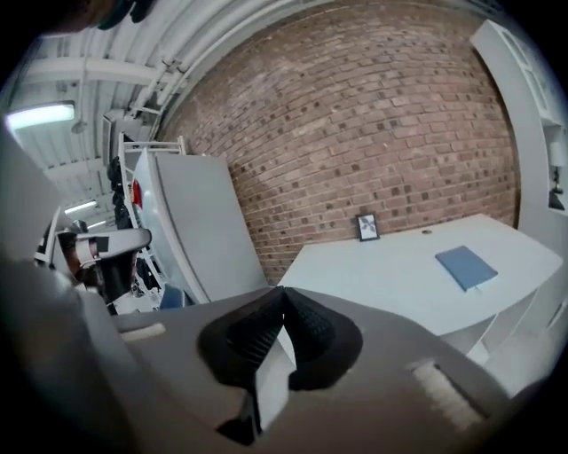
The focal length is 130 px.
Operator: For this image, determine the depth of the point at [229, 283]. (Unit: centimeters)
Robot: 72.6 cm.
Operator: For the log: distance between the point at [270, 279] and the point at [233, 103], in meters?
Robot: 1.459 m.
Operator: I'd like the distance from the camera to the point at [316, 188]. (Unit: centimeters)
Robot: 75.1 cm.
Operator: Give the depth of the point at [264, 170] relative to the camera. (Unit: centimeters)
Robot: 84.5 cm.
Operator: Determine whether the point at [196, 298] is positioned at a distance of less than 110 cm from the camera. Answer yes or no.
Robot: Yes.
